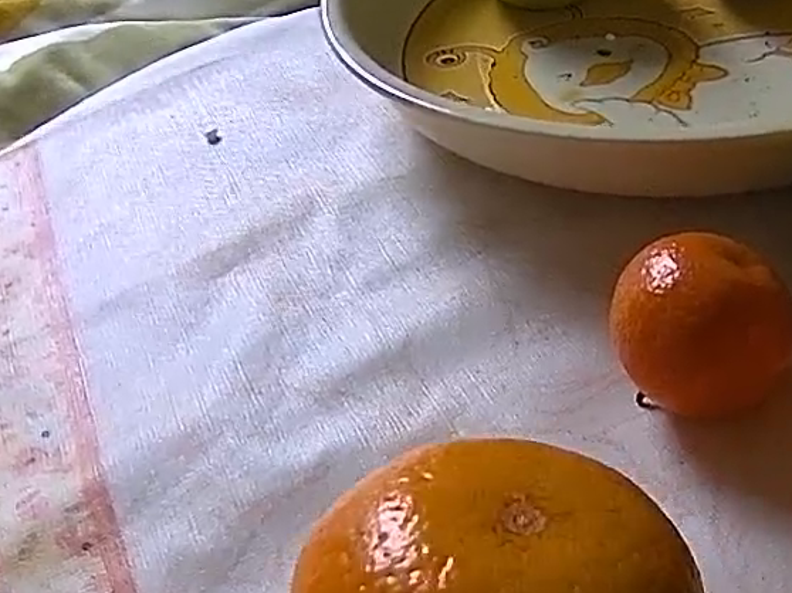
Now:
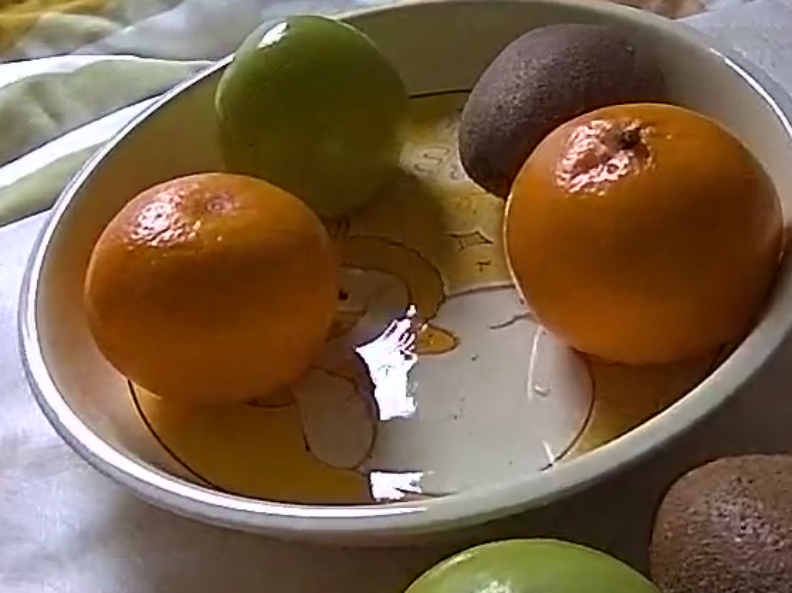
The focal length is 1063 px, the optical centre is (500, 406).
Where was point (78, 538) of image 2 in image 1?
[429, 247]
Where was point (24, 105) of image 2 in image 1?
[47, 72]
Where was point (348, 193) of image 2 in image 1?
out of view
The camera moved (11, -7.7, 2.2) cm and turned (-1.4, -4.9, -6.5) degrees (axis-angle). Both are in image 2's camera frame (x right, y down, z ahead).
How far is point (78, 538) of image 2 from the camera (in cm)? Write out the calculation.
Same point in image 1: (429, 247)
Lens distortion: too large to triangulate
Depth by eye: about 23.7 cm
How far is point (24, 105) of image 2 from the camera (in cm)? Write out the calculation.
Same point in image 1: (47, 72)
Lens distortion: too large to triangulate
Depth by eye: about 71.4 cm
